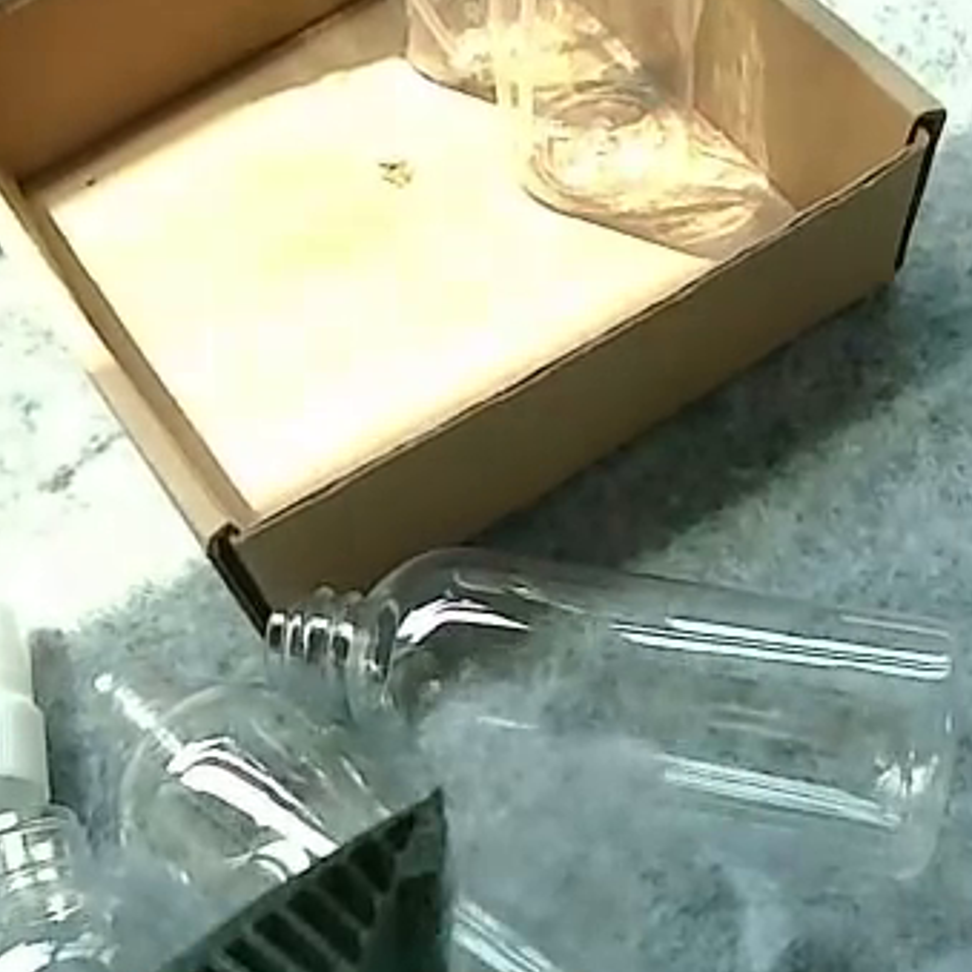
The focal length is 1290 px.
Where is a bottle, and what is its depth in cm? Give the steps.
Position in the image: (752, 706)
Endpoints: (266, 650), (949, 758)
Span in pixels = √((949 − 266)² + (758 − 650)²) = 691 px
Real span ≈ 12.3 cm
Distance from the camera = focal length × real span ÷ span in pixels = 1290 × 12.3 ÷ 691 = 23.0 cm
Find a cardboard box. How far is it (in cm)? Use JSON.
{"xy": [356, 348], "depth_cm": 27.4}
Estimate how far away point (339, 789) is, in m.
0.23
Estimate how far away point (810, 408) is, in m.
0.26
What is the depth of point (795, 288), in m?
0.24
